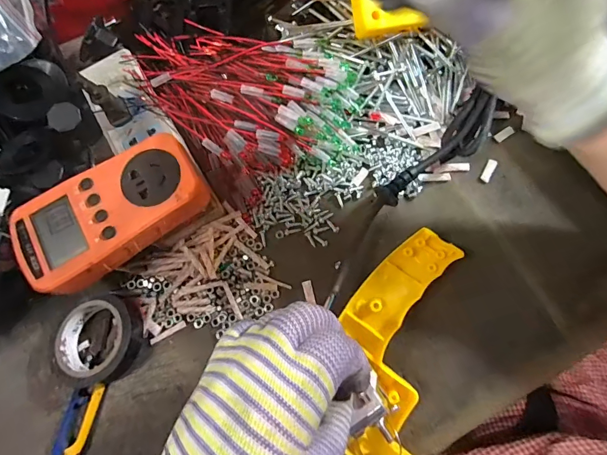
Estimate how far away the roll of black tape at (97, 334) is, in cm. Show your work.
Edge pixels: (99, 294), (99, 384)
Actual size ≈ 6.7 cm
Size in pixels = 384 − 294 = 90 px
Focal length ≈ 380 px
Distance = focal length × actual size ÷ size in pixels = 380 × 6.7 ÷ 90 = 28.3 cm
